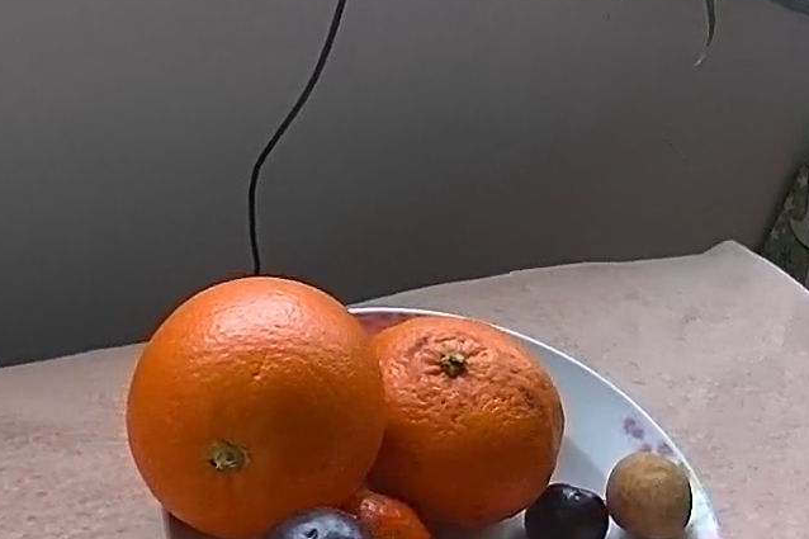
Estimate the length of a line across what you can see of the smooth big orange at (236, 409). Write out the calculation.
Actual size ~ 6.1 cm
Edges: (131, 449), (374, 358)
Size in pixels = sqrt((374 - 131)**2 + (449 - 358)**2) = 259 px
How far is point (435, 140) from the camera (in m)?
0.485
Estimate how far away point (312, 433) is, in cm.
17.1
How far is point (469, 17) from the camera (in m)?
0.438
